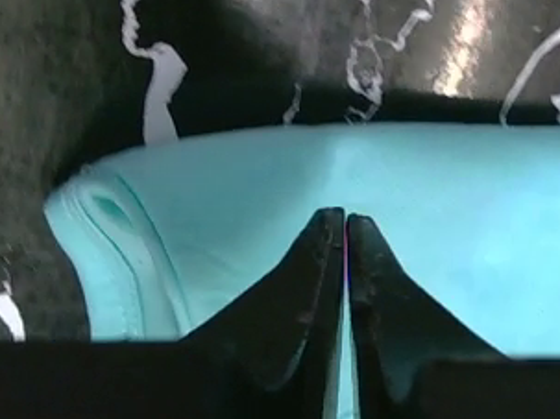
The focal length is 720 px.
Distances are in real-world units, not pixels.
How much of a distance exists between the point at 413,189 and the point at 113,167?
0.07 meters

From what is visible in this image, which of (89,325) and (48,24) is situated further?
(89,325)

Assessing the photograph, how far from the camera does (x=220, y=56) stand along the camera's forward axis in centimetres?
16.2

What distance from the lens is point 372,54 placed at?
0.560 ft

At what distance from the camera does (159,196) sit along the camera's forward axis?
160 millimetres

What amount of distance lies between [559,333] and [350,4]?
0.452ft

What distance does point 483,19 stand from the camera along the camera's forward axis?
17.2cm

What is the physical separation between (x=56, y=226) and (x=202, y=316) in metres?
0.04

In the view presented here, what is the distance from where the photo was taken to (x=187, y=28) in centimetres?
15.7

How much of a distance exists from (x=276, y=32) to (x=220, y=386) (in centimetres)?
13.4

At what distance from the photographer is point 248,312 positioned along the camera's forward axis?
9.4 centimetres

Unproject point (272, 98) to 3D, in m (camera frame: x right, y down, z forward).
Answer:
(-0.002, -0.027, 0.171)

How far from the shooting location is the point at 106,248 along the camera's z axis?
0.17 m

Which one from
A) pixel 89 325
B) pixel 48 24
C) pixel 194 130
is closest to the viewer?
pixel 48 24

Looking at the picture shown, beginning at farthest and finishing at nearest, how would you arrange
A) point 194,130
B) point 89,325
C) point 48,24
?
1. point 89,325
2. point 194,130
3. point 48,24

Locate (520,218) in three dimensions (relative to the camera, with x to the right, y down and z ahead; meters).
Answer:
(0.068, 0.003, 0.200)

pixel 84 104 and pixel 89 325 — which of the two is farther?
pixel 89 325

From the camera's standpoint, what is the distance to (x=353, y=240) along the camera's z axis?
12.5cm

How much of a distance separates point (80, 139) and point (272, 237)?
0.161ft

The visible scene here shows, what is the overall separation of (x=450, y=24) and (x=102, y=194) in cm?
9.0

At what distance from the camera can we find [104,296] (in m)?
0.18

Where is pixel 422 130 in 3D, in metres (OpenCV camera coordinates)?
(0.036, -0.020, 0.178)
